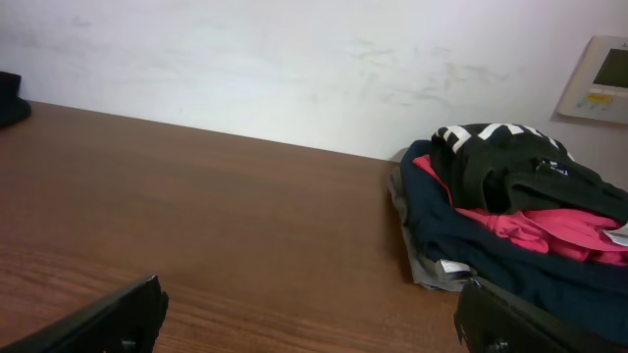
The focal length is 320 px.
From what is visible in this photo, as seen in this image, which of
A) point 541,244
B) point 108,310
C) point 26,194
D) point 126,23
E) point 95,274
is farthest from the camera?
point 126,23

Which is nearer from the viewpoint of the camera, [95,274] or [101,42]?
[95,274]

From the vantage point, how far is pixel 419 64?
1.747 feet

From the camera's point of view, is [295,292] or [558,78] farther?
[558,78]

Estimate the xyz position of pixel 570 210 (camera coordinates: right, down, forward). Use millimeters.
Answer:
(264, 35, 320)

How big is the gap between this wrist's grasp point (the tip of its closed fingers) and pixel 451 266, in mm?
255

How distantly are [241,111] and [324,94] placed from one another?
16.5 centimetres

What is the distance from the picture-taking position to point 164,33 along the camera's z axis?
57.7 centimetres

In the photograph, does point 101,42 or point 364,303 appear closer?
point 364,303

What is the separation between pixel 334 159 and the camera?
0.599 meters

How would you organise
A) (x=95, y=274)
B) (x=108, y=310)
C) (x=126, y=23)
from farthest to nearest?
(x=126, y=23)
(x=95, y=274)
(x=108, y=310)

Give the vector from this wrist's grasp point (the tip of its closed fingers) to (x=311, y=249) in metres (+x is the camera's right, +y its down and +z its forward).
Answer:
(0.001, 0.052, 0.278)

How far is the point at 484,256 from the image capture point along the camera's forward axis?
30.7 centimetres

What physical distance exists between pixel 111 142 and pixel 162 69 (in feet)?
0.554

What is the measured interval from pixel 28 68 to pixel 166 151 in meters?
0.391

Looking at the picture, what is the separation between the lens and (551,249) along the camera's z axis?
33.5 cm

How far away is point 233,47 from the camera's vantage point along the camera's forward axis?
56.9 centimetres

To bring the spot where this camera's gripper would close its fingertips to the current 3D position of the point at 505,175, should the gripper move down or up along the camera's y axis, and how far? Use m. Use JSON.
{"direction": "up", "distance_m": 0.035}

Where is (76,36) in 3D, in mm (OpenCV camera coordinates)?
(-451, -267, 604)

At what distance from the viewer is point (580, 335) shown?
6.0 cm

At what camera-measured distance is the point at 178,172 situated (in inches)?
19.40

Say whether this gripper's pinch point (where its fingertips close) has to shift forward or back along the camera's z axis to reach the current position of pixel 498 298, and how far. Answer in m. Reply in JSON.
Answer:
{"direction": "back", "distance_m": 0.018}

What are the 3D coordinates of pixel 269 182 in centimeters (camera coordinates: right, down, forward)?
(-6.5, 1.1, 49.5)

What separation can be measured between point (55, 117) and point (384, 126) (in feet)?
2.094

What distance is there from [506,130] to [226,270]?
398mm

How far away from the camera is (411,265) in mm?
336

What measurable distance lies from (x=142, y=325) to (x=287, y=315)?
22.6cm
